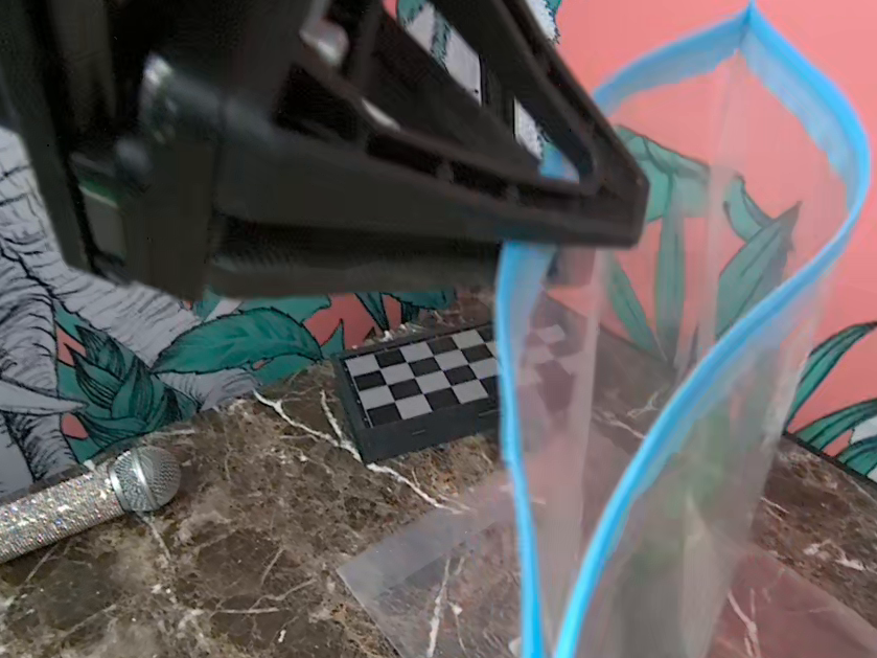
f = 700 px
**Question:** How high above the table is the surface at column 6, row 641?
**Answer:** About 0.0 cm

